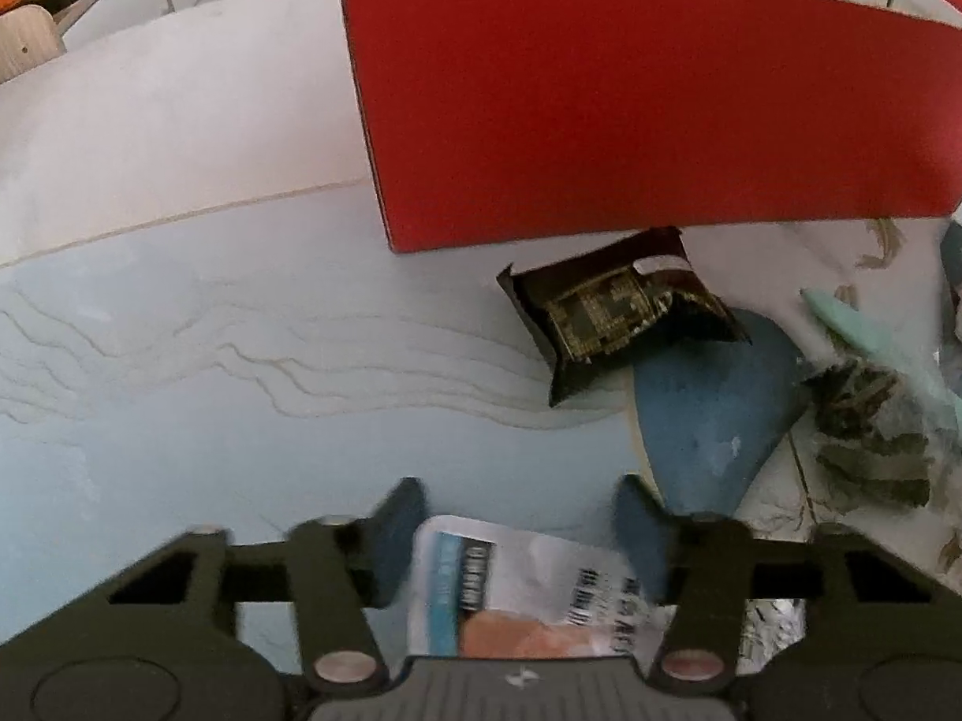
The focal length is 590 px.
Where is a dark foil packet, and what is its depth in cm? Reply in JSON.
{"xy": [621, 306], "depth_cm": 17.3}
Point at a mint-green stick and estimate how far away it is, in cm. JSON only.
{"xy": [866, 330], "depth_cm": 19.1}
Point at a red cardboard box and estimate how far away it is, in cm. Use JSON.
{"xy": [684, 111], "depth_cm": 18.4}
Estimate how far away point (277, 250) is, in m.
0.228
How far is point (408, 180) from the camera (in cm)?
19.4
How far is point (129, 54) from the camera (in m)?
0.378
